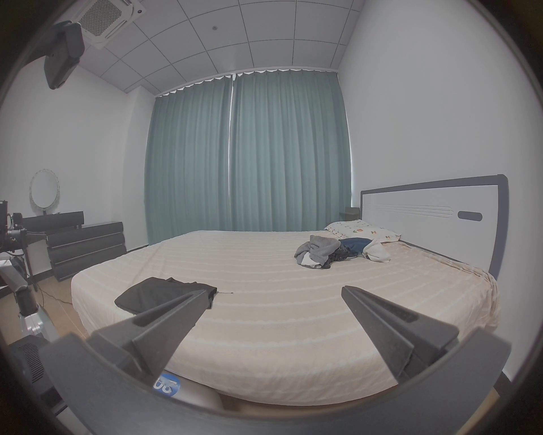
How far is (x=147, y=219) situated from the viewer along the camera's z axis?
2.087 metres

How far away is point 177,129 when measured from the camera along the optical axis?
1.922m

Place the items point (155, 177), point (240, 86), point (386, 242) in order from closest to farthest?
1. point (386, 242)
2. point (240, 86)
3. point (155, 177)

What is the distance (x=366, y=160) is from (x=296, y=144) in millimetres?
922

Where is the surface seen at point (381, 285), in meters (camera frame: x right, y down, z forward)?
(0.429, 0.260, 0.454)

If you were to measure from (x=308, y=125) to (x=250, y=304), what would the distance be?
2.148 metres

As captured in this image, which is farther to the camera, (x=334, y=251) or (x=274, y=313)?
(x=334, y=251)

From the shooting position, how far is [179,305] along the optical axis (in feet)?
0.203

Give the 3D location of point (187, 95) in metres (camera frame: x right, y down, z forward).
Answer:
(-1.439, -2.106, 1.845)

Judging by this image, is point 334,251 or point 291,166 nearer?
point 334,251

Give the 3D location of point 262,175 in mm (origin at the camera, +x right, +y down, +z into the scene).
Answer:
(-118, -564, 1911)

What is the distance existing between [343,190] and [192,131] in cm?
241.1

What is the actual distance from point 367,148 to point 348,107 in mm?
814

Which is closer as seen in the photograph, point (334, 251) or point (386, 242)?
point (334, 251)

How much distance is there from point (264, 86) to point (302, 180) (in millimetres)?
1592

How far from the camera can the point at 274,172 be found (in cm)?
189.9

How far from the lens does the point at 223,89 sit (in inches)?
70.98

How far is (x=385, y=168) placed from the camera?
1091 millimetres

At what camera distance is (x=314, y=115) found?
1.773 metres

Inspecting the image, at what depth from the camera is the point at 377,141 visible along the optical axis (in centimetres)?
115.5

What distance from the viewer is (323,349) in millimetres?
243

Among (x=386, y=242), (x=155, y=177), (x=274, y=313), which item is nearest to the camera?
(x=274, y=313)

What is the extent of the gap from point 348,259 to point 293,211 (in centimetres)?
123.1
